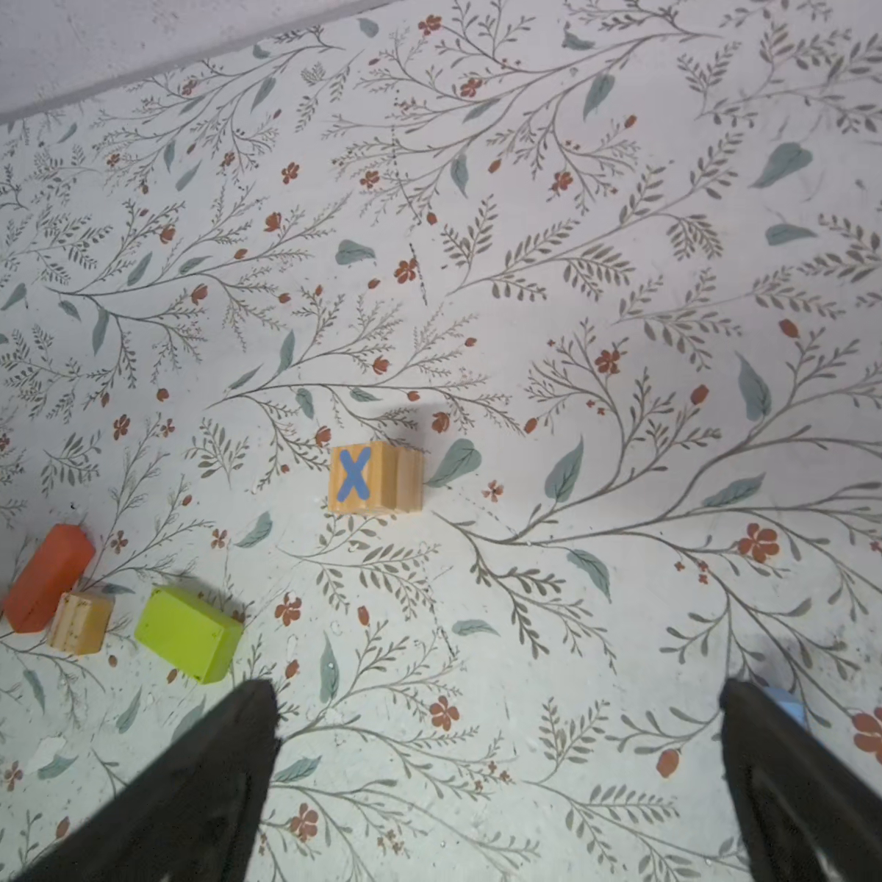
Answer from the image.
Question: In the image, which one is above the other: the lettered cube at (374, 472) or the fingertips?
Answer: the lettered cube at (374, 472)

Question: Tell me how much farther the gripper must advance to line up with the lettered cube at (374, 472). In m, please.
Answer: 0.137 metres

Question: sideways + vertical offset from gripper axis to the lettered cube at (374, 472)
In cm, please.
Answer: left: 5.6 centimetres, down: 3.4 centimetres

